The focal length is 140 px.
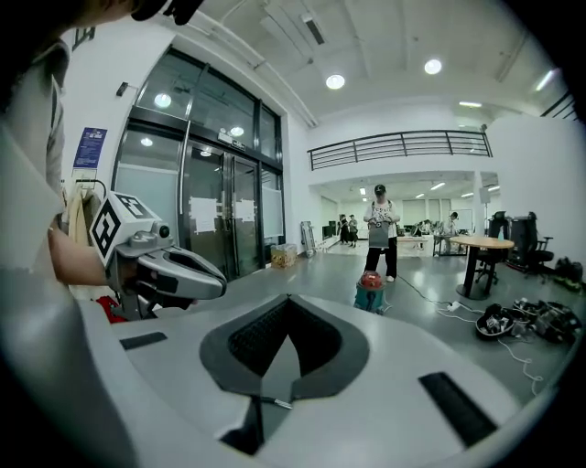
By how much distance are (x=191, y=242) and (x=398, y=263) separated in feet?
14.038

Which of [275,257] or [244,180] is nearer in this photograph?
[244,180]

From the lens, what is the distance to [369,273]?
142.1cm

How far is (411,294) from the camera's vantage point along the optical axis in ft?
4.778

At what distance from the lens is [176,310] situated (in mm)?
1354

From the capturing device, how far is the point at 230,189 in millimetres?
2448

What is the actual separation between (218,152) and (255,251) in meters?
2.156

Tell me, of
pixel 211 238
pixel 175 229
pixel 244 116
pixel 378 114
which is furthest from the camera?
pixel 378 114

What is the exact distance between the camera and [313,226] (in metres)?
5.000

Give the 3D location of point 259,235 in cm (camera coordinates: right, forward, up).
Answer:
(-66.5, 308.8, -14.8)

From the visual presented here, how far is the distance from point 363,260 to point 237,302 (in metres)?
3.189

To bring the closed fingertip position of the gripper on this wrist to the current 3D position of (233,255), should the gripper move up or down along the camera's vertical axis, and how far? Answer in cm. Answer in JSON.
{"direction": "down", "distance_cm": 45.9}

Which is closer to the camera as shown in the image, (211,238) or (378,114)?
(211,238)

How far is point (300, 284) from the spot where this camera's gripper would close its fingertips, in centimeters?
237.2

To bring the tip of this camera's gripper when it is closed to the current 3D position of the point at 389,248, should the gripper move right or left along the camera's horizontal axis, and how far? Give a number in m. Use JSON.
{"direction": "right", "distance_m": 1.652}

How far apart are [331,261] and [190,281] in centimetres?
375.2

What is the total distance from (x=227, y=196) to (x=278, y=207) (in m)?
1.654

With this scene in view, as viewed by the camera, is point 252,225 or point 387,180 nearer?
point 252,225

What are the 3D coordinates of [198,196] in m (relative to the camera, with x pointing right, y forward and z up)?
(-1.442, 1.945, 0.523)

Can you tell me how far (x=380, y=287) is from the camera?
124.5 cm

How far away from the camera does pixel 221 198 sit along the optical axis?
7.549ft

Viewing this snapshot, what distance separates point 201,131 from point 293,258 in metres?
3.302

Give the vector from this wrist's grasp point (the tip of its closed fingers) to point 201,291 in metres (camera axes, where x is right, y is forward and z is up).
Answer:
(-0.086, 0.020, -0.014)

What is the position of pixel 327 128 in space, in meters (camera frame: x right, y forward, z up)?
(1.408, 4.319, 3.687)

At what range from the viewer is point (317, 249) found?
188.21 inches

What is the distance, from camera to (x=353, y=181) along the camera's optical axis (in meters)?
4.298

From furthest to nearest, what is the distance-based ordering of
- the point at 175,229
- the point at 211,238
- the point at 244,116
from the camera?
the point at 244,116
the point at 211,238
the point at 175,229
